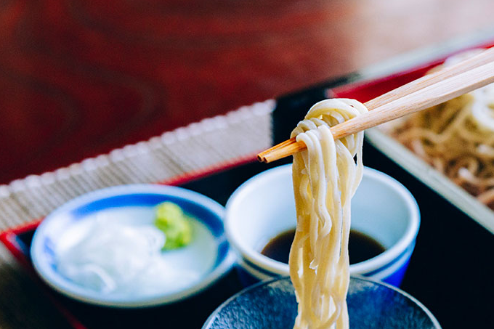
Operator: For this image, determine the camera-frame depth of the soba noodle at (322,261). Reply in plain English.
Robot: Depth: 17.9 inches.
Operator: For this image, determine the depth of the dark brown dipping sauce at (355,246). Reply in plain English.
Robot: Depth: 21.3 inches.
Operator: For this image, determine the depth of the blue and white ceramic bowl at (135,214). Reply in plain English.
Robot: Depth: 22.5 inches.
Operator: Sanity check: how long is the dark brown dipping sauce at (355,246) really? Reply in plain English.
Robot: close to 2.2 inches
